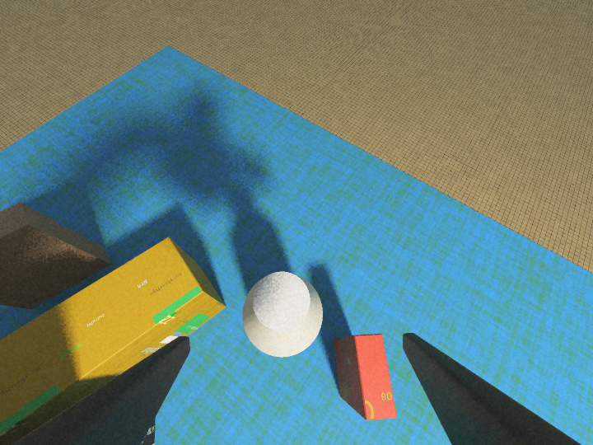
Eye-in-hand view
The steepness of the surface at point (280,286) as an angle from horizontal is 0 degrees.
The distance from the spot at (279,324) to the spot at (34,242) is 241 mm.
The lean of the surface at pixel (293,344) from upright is 24 degrees.
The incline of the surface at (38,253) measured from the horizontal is 90 degrees.
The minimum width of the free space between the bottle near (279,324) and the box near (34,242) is 189 mm.
